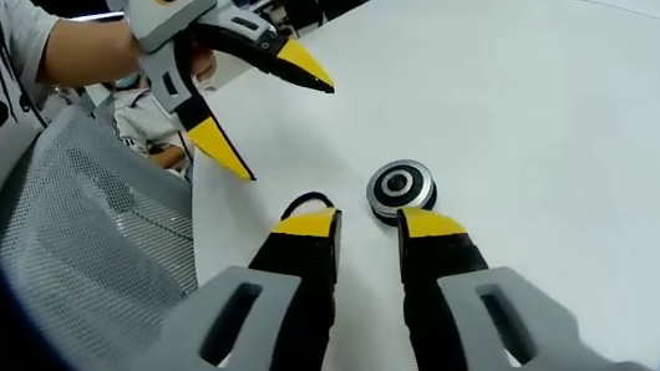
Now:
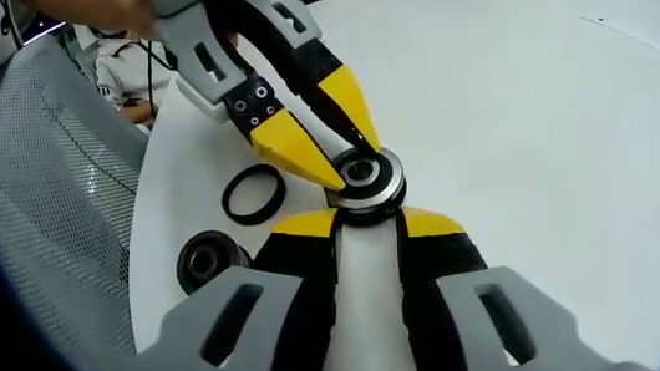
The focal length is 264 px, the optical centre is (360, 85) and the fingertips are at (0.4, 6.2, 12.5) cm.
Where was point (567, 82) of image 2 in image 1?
[565, 70]
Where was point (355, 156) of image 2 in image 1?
[391, 170]
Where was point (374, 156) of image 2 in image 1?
[406, 168]
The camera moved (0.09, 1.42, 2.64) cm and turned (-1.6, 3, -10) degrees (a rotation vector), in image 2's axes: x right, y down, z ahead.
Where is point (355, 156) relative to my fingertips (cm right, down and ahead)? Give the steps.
In image 1: (391, 170)
Lens distortion: too large to triangulate
Estimated depth ≈ 13.6 cm
Right of the camera = (x - centre x) · depth / focal length = (355 - 360) · 13.6 / 264 = -0.3 cm
Down from the camera = (y - centre y) · depth / focal length = (156 - 85) · 13.6 / 264 = 3.7 cm
Offset = (right, down, depth) - fingertips = (-0.3, 3.7, 13.6) - (0.4, 6.2, 12.5) = (-0.7, -2.5, 1.1) cm
Between the fingers? no
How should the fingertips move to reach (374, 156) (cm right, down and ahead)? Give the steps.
In image 1: (406, 168)
Lens distortion: small
Without the rotation = (406, 168) rotated by (1.6, -3, 10) degrees = (377, 165)
Parallax in y = 165 - 156 = 9 px, too small to triangulate
Estimated depth ≈ 13.2 cm
Right of the camera = (x - centre x) · depth / focal length = (374 - 360) · 13.2 / 264 = 0.7 cm
Down from the camera = (y - centre y) · depth / focal length = (156 - 85) · 13.2 / 264 = 3.5 cm
Offset = (right, down, depth) - fingertips = (0.7, 3.5, 13.2) - (0.4, 6.2, 12.5) = (0.3, -2.7, 0.7) cm
Between the fingers? no
